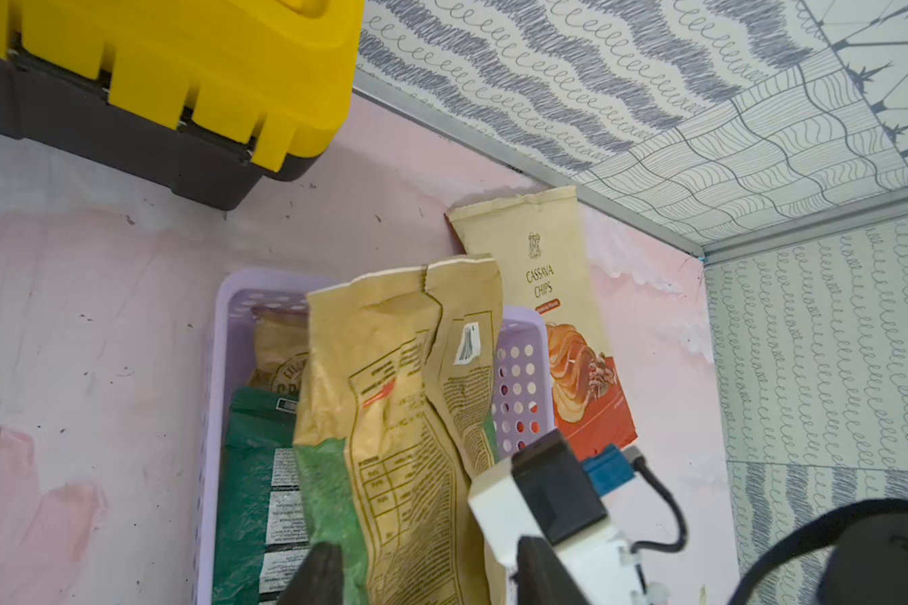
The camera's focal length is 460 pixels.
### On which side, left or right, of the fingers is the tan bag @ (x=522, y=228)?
right

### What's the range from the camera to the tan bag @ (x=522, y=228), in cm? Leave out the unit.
48.6

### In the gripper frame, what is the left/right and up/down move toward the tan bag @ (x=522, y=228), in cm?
right by 9.8 and down by 6.1

